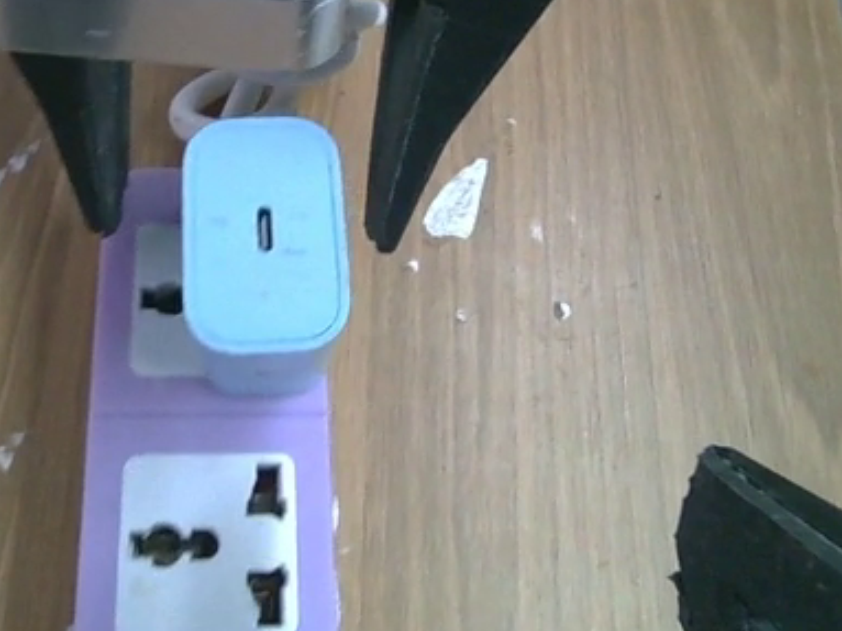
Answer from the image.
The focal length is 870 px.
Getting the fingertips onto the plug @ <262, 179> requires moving 0.4 inches left, 0.4 inches up and 2.6 inches forward.
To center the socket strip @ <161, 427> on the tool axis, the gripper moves 1.2 inches left and 1.7 inches down.
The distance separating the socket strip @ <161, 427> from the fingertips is 3.3 inches.
